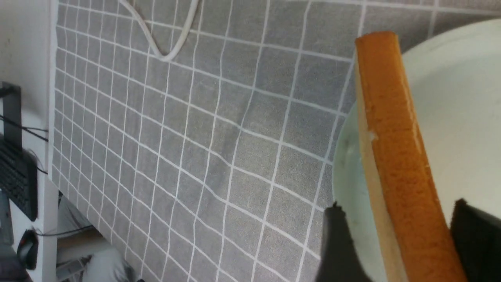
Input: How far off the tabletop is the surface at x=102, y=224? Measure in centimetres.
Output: 0.0
